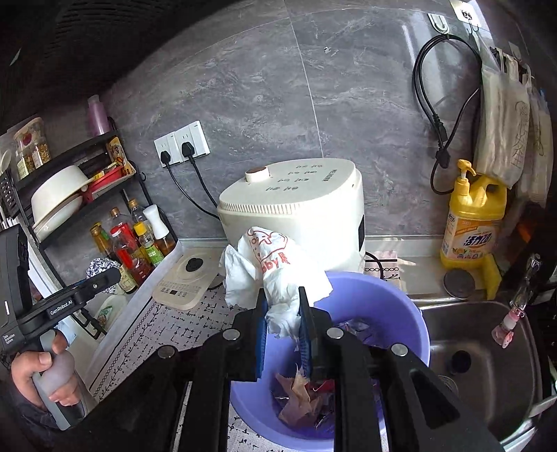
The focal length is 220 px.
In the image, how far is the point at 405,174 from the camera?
0.369 m

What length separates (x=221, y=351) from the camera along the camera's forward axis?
0.209 feet

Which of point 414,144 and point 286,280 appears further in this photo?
point 414,144

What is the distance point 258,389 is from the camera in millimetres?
190

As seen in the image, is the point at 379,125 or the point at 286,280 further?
the point at 379,125

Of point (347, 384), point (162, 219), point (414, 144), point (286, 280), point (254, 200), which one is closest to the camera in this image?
point (347, 384)

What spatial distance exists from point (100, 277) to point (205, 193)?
0.416 meters

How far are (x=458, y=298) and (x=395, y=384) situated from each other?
0.415 m

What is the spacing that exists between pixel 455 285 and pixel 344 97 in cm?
43.2

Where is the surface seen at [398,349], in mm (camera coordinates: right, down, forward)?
(44, 44, 60)

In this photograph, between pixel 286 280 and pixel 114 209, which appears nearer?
pixel 286 280

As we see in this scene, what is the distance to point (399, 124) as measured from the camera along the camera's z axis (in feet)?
1.061

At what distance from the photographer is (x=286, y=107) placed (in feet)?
1.234

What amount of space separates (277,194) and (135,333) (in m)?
0.504

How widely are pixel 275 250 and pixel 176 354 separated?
93 millimetres

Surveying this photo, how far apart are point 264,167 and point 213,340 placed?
0.304 meters

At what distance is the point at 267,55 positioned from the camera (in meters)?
0.322

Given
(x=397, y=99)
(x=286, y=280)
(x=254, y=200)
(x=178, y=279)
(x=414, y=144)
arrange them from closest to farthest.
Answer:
(x=286, y=280) < (x=254, y=200) < (x=397, y=99) < (x=414, y=144) < (x=178, y=279)

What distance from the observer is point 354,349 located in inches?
2.48

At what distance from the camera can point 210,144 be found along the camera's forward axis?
464 mm

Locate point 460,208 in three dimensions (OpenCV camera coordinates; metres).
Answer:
(0.338, -0.039, 0.290)

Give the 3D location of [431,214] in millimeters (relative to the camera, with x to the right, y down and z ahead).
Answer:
(340, -31, 387)

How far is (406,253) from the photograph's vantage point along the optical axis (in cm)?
44.2
